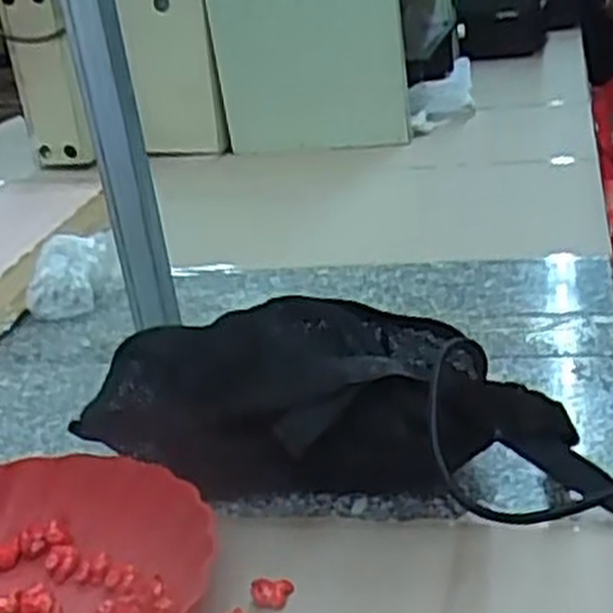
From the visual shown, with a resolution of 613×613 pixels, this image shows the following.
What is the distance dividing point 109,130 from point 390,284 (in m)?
0.338

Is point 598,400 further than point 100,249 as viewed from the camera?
No

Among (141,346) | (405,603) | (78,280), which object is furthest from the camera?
(78,280)

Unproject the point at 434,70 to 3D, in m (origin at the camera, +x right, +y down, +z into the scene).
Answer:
(0.214, -0.391, 1.597)

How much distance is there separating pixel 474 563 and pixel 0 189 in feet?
4.147

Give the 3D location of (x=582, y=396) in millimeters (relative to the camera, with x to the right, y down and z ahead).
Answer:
(203, 66, 685)

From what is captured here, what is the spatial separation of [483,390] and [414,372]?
0.042 metres

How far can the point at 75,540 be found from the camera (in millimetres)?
605

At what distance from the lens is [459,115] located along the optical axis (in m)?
1.669

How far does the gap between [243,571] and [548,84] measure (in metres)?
1.550

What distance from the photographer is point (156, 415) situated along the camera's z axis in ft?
1.890

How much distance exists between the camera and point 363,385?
52.1 centimetres

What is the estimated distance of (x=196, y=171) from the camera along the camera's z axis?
158.7cm

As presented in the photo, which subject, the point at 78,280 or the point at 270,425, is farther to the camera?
the point at 78,280

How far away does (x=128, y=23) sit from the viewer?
1710 millimetres

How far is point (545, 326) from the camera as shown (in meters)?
0.821

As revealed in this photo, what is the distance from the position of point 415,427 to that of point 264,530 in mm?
123

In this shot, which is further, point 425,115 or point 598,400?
point 425,115

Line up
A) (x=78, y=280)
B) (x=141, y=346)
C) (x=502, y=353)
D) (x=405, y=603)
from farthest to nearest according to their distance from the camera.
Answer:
(x=78, y=280) > (x=502, y=353) > (x=141, y=346) > (x=405, y=603)

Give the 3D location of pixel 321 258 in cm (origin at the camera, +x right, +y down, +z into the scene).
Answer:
(2.6, -8.0, 161.9)

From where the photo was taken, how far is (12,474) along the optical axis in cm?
61.5

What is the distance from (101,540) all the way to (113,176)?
0.979 ft

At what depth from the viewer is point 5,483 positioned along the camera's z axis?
2.016ft
